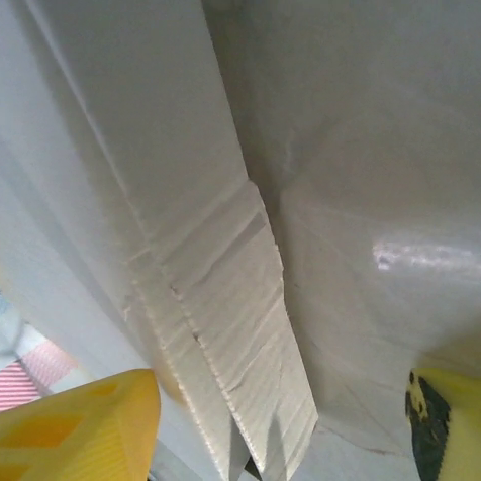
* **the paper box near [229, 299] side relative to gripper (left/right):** Left.
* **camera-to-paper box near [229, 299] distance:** 8.2 cm.
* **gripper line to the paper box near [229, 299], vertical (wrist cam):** 2.5 cm up.
